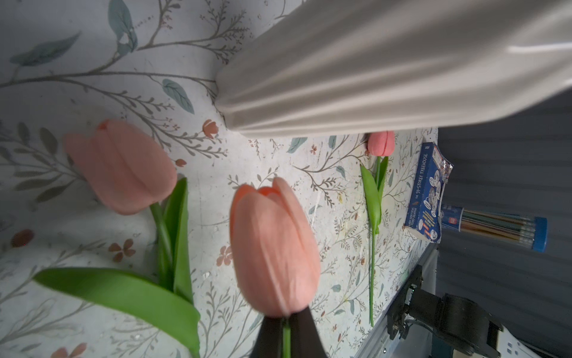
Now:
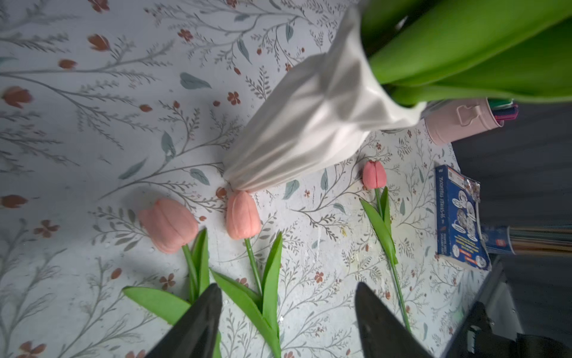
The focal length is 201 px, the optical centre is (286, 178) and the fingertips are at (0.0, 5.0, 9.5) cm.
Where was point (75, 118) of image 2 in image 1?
out of view
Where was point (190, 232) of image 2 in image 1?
[163, 184]
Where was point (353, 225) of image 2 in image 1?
[349, 193]
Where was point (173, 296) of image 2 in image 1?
[134, 278]
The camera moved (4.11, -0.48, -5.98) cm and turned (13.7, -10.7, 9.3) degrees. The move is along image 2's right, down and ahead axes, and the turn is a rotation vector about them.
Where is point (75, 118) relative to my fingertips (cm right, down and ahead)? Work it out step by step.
Same point in image 1: out of view, so can't triangulate
Depth by eye ~ 16.5 cm
Right of the camera ~ -17.4 cm
Down from the camera ~ -4.7 cm
From the fingertips = (right, down, depth) - fingertips = (-17.4, -4.7, 16.5) - (0.0, 5.0, 9.5) = (-17.4, -9.7, 7.0) cm
Is that point where the fingertips would close? no
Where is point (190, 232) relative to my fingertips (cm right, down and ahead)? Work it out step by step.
Same point in image 1: (163, 184)
Lens distortion: small
Corrected for the turn = (163, 184) rotated by (-13.7, 10.7, -9.3) degrees = (212, 247)
Disparity in x = 212 - 190 = 22 px
Pixels from centre = 212 - 286 = -74 px
Depth = (focal length * move right - pixels from centre * move ahead) / disparity = (201 * 4.11 - (-74) * (-5.98)) / 22 = (826.11 - 442.52) / 22 = 383.59 / 22 = 17.4 cm
Right of the camera ~ -8.3 cm
Down from the camera ~ 4.4 cm
From the fingertips = (right, down, depth) - fingertips = (-8.3, 4.4, 17.4) - (0.0, 5.0, 9.5) = (-8.3, -0.6, 7.9) cm
Is that point where the fingertips would close? no
